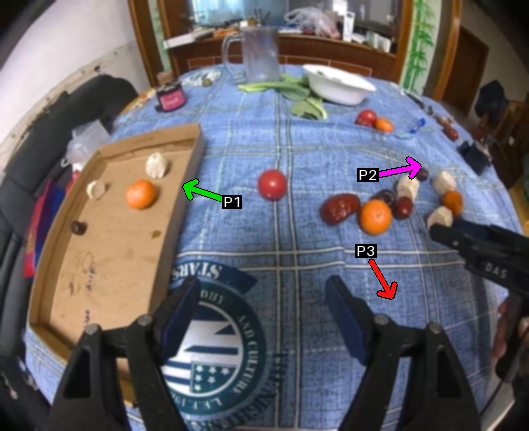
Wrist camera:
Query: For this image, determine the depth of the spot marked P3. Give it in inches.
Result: approximately 5.9 inches
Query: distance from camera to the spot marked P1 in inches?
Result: approximately 7.6 inches
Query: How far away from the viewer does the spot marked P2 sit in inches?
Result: approximately 8.6 inches
